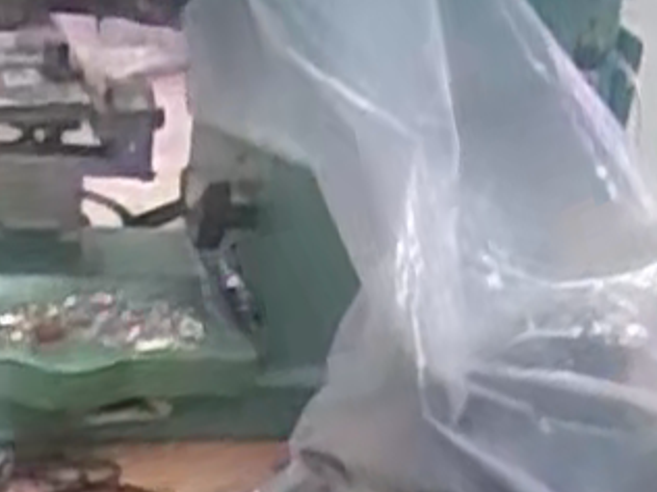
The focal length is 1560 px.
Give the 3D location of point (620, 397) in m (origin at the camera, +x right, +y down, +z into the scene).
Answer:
(0.151, 0.079, 0.806)

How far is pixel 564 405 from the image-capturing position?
80.1 centimetres

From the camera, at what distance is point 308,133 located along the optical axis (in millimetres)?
902

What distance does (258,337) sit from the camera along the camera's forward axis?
3.620 feet

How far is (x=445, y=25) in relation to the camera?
36.08 inches

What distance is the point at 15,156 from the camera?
1.283m

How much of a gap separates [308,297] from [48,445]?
20.5 cm

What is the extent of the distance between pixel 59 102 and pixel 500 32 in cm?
43.3

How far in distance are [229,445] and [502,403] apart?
35.0 cm

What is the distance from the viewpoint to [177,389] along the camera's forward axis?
3.546 feet

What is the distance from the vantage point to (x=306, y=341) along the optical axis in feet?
3.583

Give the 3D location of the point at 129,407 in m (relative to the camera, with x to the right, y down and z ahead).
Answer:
(-0.135, 0.110, 1.071)

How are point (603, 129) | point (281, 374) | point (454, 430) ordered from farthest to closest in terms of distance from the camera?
point (281, 374)
point (603, 129)
point (454, 430)

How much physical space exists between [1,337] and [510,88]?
38.9 centimetres

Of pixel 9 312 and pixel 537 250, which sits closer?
pixel 537 250

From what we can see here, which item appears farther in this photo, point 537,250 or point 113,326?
point 113,326

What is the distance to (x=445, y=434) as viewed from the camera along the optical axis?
0.758 m

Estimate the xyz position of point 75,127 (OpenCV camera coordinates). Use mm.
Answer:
(-199, -94, 1245)

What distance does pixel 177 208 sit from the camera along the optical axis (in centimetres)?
145.9

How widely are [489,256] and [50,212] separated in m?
0.577

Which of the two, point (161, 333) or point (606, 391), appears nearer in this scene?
point (606, 391)

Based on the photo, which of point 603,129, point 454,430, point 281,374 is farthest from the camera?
point 281,374

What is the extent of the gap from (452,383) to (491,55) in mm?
227
